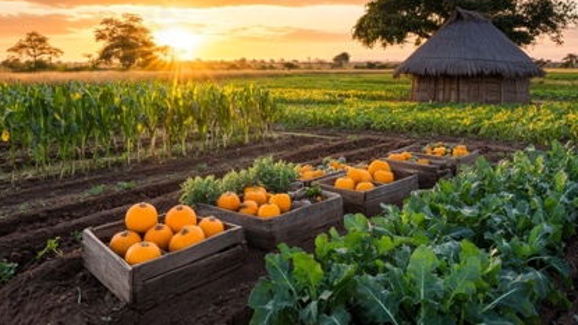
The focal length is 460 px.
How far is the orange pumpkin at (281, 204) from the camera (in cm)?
544.5
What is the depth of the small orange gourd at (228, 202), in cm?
541.8
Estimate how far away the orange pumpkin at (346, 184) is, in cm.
659.0
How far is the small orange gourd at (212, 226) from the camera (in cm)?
456.4
